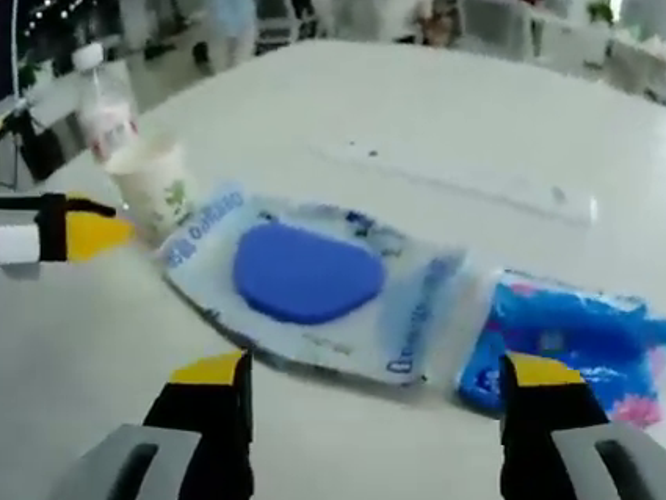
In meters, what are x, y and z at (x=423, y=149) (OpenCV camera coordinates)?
(0.096, -0.106, 0.333)

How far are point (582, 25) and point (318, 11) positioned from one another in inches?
87.43

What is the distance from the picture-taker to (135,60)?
3.714 metres

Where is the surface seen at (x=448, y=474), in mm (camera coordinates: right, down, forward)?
(52, 112, 129)

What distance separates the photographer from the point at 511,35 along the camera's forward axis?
4.305 ft

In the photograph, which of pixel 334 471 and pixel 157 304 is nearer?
pixel 334 471

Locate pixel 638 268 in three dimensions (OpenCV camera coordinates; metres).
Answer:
(0.244, 0.024, 0.185)

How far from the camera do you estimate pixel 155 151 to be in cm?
24.7

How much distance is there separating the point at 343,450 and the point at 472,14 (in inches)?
78.14

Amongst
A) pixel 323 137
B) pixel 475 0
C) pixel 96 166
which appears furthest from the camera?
pixel 475 0

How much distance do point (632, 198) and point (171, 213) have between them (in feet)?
1.463

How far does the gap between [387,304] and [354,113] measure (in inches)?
12.01

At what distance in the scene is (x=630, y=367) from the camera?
12.4 cm

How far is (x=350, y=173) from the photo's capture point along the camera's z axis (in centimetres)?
31.4

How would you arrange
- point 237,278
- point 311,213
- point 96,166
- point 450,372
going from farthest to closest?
1. point 96,166
2. point 311,213
3. point 237,278
4. point 450,372

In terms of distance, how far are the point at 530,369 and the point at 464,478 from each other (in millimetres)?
84

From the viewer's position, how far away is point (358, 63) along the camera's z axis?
2.001 feet

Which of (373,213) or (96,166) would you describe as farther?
(96,166)

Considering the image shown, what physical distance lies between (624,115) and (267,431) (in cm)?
69.7

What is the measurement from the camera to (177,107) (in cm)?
54.0

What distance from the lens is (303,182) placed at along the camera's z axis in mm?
311

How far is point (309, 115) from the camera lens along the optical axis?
0.427 m
